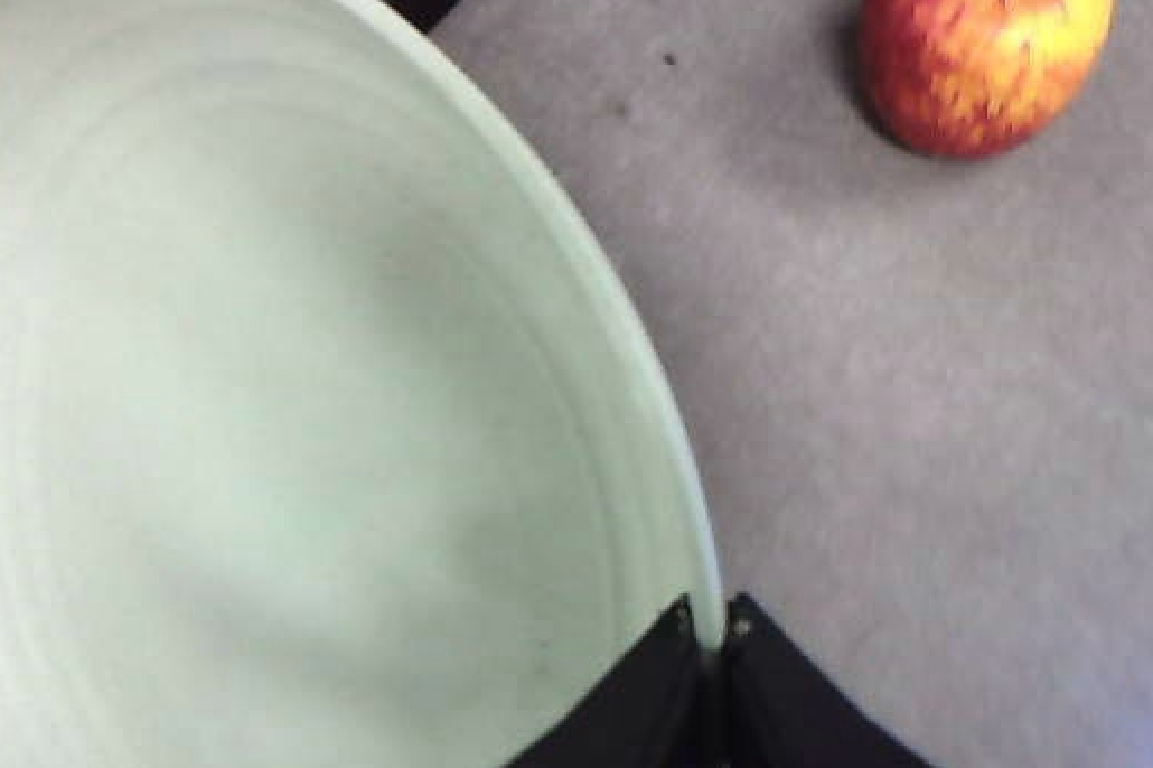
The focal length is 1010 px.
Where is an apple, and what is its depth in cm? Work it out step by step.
Position in the image: (988, 19)
Edges: (858, 22), (1111, 22)
Span in pixels = 1111 − 858 = 253 px
Actual span ≈ 7.2 cm
Distance = focal length × actual span / span in pixels = 1010 × 7.2 / 253 = 28.7 cm
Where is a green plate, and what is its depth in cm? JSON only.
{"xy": [274, 401], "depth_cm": 17.6}
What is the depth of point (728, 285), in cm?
32.5
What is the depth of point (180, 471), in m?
0.185
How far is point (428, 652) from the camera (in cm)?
17.6
